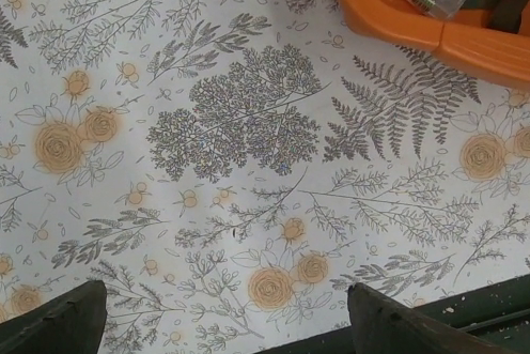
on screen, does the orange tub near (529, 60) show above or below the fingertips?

In the photo, the orange tub near (529, 60) is above the fingertips.

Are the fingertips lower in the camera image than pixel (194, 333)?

No.

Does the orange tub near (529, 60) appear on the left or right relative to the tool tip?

For the orange tub, it's right.

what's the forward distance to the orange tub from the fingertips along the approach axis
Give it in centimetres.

15.2 centimeters ahead.

